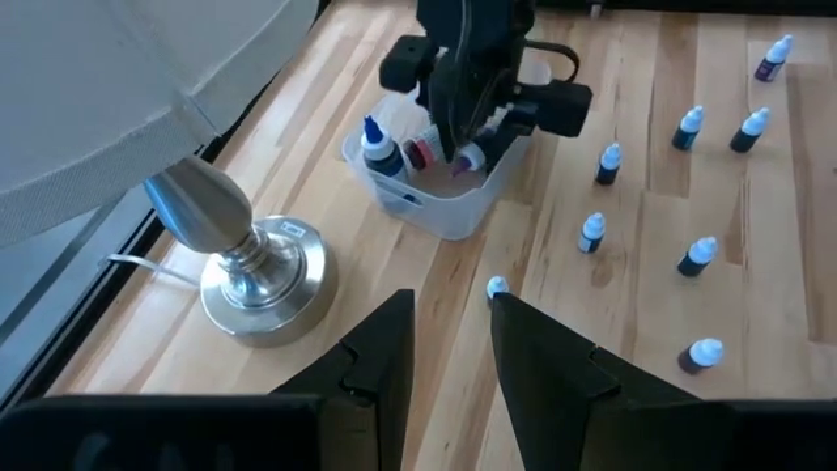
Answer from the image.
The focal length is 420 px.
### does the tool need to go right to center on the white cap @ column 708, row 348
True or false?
True

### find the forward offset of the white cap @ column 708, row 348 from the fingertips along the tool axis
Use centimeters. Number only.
16.4

